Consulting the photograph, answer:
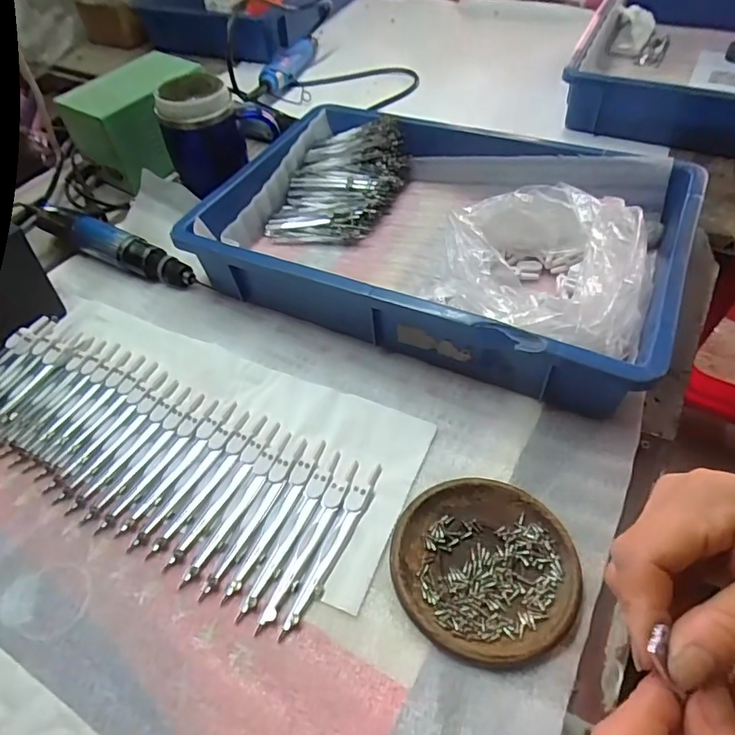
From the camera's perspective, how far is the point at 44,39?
1.006 m

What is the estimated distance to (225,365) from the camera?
1.503 feet

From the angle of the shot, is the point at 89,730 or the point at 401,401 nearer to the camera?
the point at 89,730

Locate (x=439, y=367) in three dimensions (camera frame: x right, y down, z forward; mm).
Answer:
(62, 0, 443)

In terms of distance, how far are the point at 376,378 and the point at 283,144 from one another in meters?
0.329

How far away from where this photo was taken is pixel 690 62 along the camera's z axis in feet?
2.697

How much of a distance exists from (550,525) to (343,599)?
144mm

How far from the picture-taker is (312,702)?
0.299m

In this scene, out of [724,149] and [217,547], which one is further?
[724,149]

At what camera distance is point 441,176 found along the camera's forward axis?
23.57 inches

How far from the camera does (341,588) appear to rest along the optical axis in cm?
33.5

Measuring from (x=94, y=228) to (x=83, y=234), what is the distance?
0.054 feet

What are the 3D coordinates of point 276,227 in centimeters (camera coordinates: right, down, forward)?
(-10.4, -16.0, 58.3)

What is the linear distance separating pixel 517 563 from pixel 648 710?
14.1cm

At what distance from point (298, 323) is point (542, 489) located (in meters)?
0.266

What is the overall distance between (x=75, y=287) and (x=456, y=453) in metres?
0.442

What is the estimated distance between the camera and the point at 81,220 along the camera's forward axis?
56.7cm

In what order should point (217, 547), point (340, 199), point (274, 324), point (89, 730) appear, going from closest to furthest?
point (89, 730) < point (217, 547) < point (274, 324) < point (340, 199)

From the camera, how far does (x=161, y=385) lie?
0.455m

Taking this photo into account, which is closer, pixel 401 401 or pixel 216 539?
pixel 216 539

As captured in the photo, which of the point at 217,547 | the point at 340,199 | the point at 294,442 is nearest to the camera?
the point at 217,547

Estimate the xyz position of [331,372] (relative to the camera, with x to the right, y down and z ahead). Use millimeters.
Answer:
(-32, 4, 455)

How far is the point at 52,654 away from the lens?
323mm
